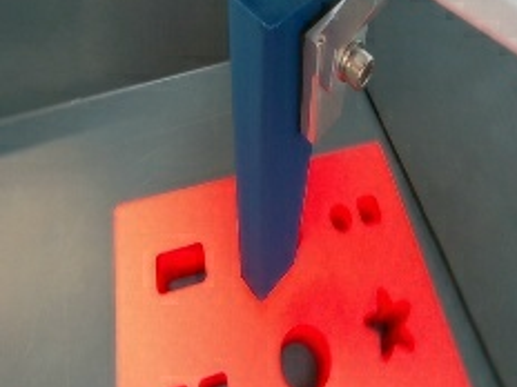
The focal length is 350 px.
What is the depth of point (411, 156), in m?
0.36
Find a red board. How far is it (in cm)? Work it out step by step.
Position in the image: (359, 294)
Endpoints: (116, 295), (435, 295)
Size in the image = 435 − 116 = 319 px
True size ≈ 23.4 cm
Distance from the camera = focal length × true size ÷ size in the image = 350 × 23.4 ÷ 319 = 25.7 cm
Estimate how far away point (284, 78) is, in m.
0.13
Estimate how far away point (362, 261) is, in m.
0.27
